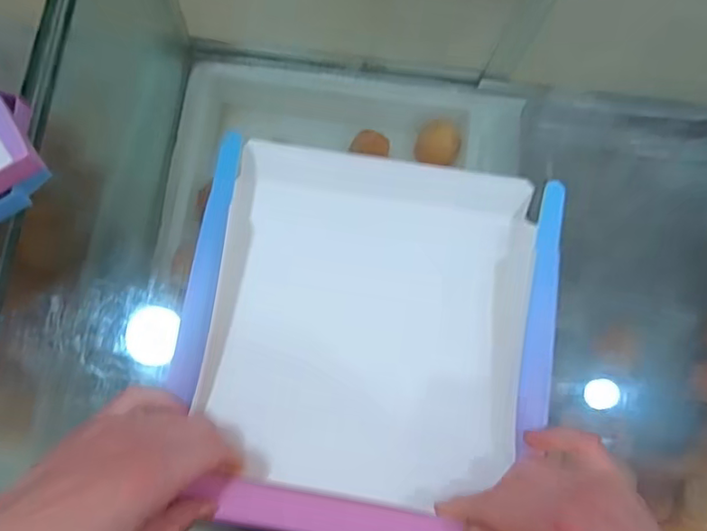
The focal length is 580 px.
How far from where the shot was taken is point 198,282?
40.2 centimetres

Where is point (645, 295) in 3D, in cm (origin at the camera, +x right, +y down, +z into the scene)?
(38.5, 4.2, 81.2)

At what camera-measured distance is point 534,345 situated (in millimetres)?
412

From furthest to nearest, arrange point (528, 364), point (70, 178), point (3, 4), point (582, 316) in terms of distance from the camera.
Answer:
point (582, 316)
point (70, 178)
point (3, 4)
point (528, 364)

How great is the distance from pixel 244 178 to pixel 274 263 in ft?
0.229

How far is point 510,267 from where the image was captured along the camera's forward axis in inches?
17.54

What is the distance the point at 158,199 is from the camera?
2.629ft

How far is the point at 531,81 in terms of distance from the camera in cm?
84.2

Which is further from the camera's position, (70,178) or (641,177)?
(641,177)

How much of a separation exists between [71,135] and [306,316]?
44.2cm

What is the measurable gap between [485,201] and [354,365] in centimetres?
15.8

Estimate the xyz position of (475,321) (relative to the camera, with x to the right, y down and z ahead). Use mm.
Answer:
(87, 41, 433)

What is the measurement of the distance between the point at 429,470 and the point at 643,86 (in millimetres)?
622

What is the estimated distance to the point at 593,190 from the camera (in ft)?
2.730

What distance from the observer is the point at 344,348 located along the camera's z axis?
1.407 feet

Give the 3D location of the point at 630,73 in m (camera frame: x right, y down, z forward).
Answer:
(0.357, -0.248, 0.808)

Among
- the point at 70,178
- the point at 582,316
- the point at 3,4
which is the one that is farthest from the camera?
the point at 582,316

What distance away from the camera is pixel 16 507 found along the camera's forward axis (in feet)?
0.953

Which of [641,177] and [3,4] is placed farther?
[641,177]

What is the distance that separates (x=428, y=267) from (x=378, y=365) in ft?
0.268

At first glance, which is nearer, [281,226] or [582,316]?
[281,226]

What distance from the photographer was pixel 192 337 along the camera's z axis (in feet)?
1.305

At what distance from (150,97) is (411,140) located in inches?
14.10
